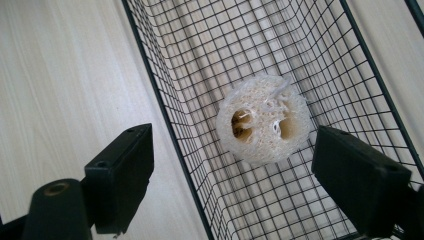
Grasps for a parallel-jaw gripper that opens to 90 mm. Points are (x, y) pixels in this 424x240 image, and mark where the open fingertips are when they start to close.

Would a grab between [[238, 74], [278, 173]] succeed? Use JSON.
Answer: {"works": true}

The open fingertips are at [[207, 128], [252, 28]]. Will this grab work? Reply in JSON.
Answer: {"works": false, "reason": "slips"}

